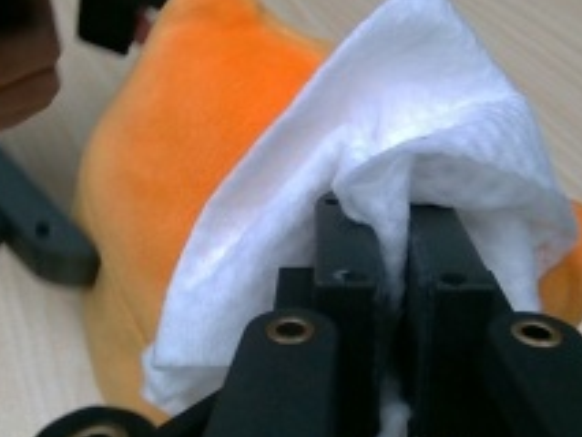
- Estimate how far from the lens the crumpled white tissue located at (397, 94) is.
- about 102mm
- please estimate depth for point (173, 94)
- about 120mm
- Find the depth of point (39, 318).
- about 235mm
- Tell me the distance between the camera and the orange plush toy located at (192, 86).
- about 120mm
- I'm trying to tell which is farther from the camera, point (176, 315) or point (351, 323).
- point (176, 315)
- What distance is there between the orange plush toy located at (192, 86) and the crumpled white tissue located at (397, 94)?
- about 42mm
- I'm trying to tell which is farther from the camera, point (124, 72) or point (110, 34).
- point (124, 72)
